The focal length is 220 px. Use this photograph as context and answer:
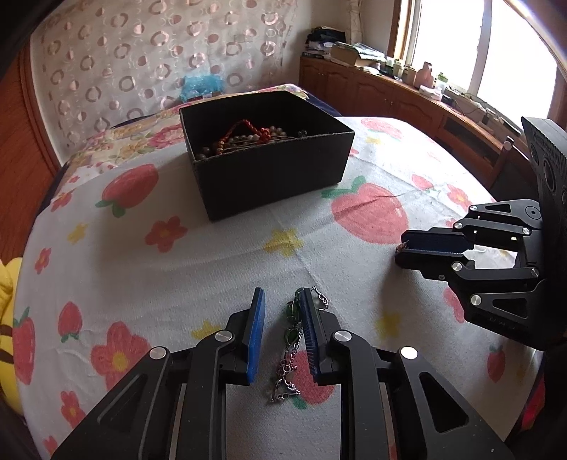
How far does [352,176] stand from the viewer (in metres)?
0.21

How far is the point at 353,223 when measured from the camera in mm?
169

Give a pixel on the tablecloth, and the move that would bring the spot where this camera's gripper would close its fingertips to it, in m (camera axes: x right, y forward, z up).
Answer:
(212, 265), offset (-0.047, 0.009, 0.018)

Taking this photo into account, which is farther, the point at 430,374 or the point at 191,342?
the point at 191,342

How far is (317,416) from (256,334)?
6.2cm

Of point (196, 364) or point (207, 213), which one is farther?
point (207, 213)

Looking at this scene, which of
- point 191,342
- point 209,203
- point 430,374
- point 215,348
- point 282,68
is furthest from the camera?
point 282,68

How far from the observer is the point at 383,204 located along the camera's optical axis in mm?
186

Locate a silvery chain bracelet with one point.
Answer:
[289,354]

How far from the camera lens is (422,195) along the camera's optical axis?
7.93 inches

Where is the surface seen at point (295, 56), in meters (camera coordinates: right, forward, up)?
(0.121, 1.536, 1.772)

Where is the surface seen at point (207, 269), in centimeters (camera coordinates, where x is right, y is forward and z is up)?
(-5.0, 13.8, -1.9)

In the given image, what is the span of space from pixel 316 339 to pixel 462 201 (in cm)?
27.1

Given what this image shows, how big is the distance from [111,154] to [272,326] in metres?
1.08

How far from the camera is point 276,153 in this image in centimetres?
13.9

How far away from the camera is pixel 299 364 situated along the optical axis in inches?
4.18

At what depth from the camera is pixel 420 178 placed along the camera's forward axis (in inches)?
8.78

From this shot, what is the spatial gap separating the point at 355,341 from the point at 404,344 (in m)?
0.07

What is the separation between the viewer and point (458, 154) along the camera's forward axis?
2.772ft
